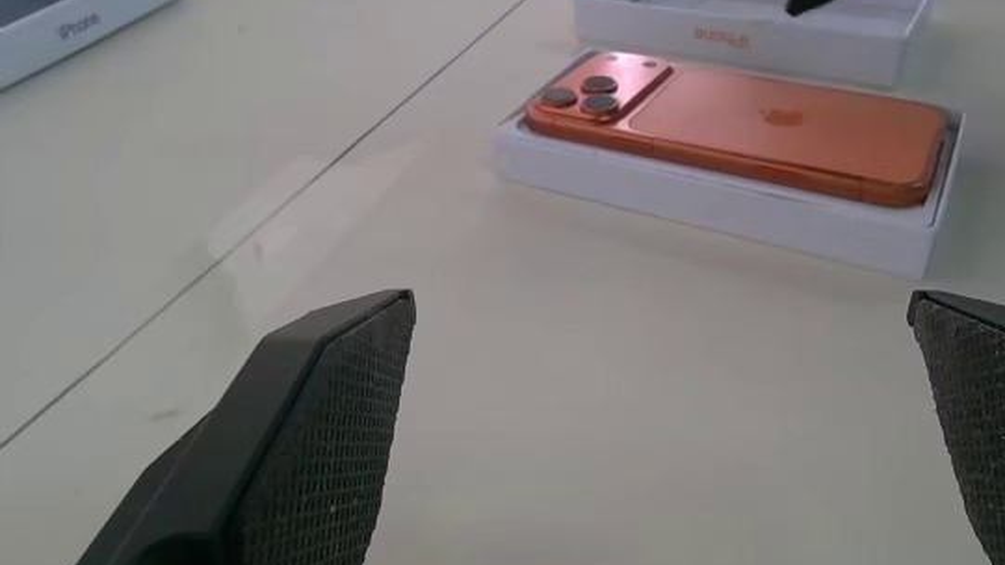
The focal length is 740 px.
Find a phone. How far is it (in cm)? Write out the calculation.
Position in the image: (840, 144)
Opposite edges: (541, 92), (936, 160)
Size in pixels = √((936 − 541)² + (160 − 92)²) = 401 px
Real size ≈ 15.4 cm
Depth = focal length × real size ÷ size in pixels = 740 × 15.4 ÷ 401 = 28.4 cm
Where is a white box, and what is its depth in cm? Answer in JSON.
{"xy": [725, 28], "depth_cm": 37.7}
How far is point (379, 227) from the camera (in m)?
0.292
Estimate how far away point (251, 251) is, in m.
0.287
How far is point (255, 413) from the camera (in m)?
0.066
